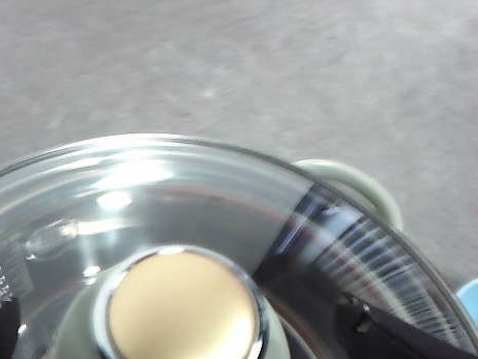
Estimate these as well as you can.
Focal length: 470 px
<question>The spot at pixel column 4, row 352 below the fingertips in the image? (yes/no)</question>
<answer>yes</answer>
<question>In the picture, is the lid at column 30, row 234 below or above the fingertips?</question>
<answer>above</answer>
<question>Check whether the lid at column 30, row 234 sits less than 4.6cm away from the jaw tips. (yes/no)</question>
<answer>no</answer>
